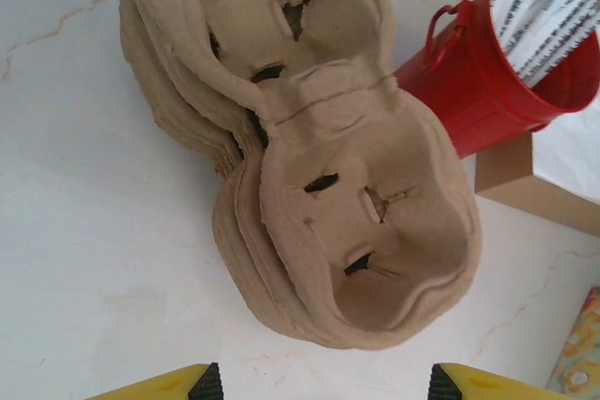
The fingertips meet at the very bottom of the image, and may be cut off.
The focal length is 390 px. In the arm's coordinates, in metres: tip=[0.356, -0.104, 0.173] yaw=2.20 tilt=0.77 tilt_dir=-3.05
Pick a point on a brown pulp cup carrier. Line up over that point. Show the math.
Brown pulp cup carrier: at (347, 225)
Going straight down, the gripper lands at: (208, 342)
Error right in the picture ≈ 0.058 m
Error up in the picture ≈ 0.062 m
Picture right, in the arm's axes = (cos(yaw), sin(yaw)) = (cos(2.20), sin(2.20)) = (-0.589, 0.808)
Picture up, in the arm's axes = (-sin(yaw), cos(yaw)) = (-0.808, -0.589)
Move = error right × picture right + error up × picture up = 0.058 × (-0.589, 0.808) + 0.062 × (-0.808, -0.589) = (-0.084, 0.010) m
Target = tip + move = (0.356, -0.104) + (-0.084, 0.010) = (0.272, -0.094) m
Length of the move = √((-0.084)² + 0.010²) = 0.085 m
Lined up before the move (within 0.02 m)? 0.085 ≥ 0.02, so no
